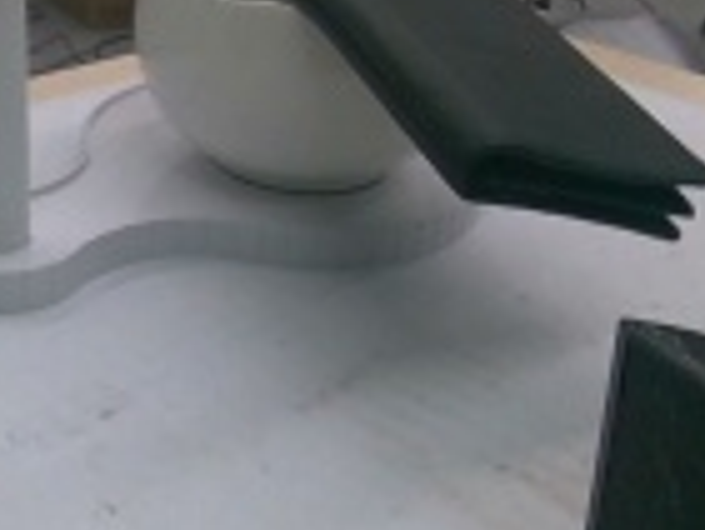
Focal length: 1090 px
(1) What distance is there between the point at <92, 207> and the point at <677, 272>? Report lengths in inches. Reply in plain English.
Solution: The point at <92, 207> and the point at <677, 272> sit about 8.7 in from each other.
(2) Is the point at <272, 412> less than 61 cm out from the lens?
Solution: yep
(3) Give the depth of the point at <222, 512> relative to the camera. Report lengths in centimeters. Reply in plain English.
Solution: From the lens, the point at <222, 512> is about 27.7 cm away.
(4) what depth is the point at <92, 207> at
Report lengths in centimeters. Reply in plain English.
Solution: The range from the camera to the point at <92, 207> is 39.3 cm.
